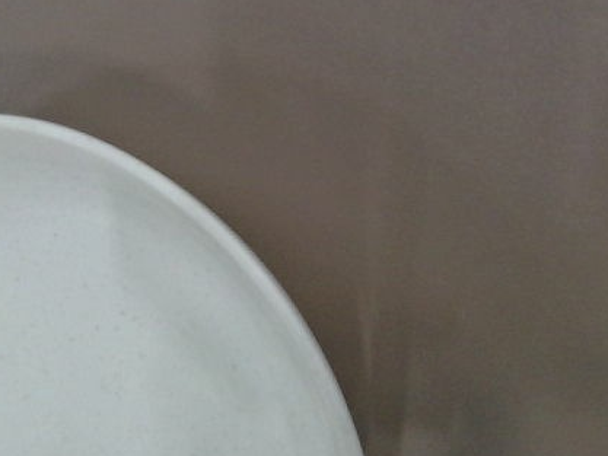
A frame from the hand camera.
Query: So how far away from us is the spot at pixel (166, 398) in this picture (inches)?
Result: It's 7.3 inches away.
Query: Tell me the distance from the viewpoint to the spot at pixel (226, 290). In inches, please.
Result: About 6.7 inches from the camera.
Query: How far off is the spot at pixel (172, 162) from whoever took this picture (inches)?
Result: It's roughly 7.2 inches from the lens.
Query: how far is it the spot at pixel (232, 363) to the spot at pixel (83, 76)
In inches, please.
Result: 3.5 inches or so.
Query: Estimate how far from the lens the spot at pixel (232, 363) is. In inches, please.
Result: Roughly 6.9 inches from the viewpoint.
